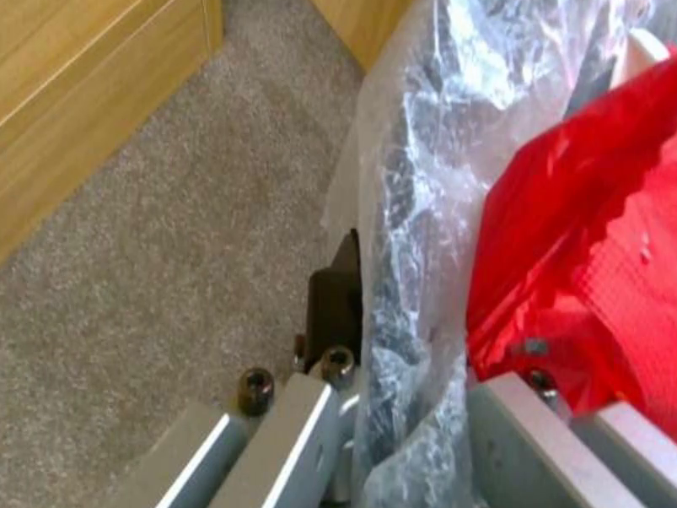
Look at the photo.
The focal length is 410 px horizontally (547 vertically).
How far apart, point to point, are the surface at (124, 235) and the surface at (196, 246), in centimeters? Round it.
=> 5 cm
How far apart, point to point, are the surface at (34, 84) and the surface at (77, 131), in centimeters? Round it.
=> 5 cm
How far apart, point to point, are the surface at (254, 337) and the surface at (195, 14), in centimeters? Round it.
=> 19 cm
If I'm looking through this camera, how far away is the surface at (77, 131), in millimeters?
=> Close to 278 mm.
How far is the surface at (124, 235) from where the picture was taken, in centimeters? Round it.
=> Around 31 cm.
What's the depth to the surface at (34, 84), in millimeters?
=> It's 234 mm away.
